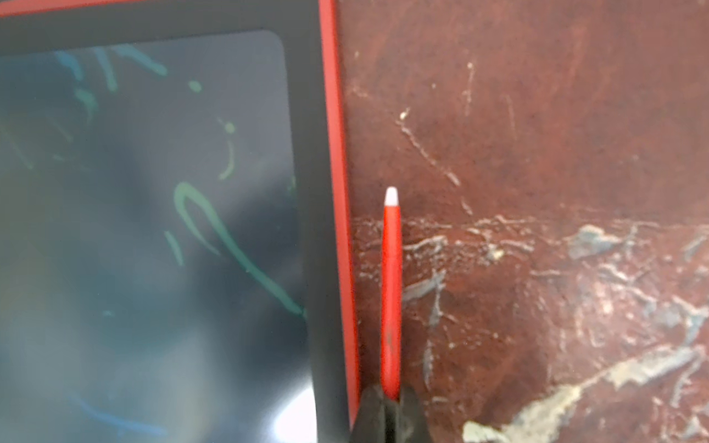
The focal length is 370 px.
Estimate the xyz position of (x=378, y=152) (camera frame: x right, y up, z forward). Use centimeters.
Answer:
(0.6, 1.6, 8.9)

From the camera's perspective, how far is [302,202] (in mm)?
91

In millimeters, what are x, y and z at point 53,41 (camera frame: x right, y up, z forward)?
(-75, 43, 98)

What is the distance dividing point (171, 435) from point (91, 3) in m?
0.108

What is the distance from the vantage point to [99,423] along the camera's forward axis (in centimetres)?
11.6

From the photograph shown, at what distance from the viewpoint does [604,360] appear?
3.43 inches

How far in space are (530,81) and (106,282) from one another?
0.387 feet

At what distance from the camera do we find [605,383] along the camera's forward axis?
0.088 m

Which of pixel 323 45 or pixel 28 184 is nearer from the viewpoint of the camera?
pixel 323 45

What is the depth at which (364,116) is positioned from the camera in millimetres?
88

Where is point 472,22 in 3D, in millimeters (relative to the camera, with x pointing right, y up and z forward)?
(27, 42, 79)

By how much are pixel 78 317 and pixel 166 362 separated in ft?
0.090

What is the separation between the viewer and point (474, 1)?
78 mm

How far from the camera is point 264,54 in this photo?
0.285 ft

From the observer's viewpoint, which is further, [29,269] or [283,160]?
[29,269]

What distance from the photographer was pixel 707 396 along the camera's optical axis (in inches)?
3.30

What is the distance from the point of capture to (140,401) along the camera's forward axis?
11.2 centimetres

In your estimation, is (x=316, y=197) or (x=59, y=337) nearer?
(x=316, y=197)

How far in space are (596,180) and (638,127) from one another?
0.014 meters

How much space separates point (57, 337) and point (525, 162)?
13.3 cm

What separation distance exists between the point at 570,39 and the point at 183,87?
0.298 ft
